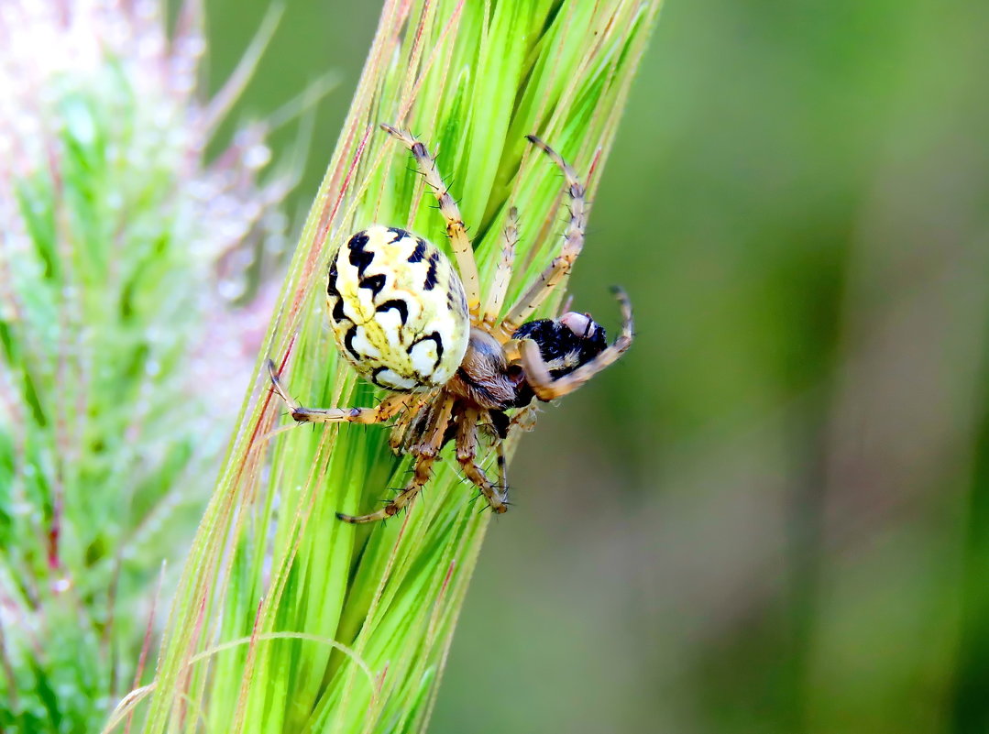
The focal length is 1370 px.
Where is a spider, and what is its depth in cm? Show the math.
Pixel: (455, 338)
Edges: (339, 517), (567, 166)
Size in pixels = √((567 − 339)² + (517 − 166)²) = 419 px
True size ≈ 1.4 cm
Distance = focal length × true size / size in pixels = 1370 × 1.4 / 419 = 4.6 cm
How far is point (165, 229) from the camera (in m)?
0.05
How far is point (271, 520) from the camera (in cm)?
3.9
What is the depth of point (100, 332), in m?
0.05
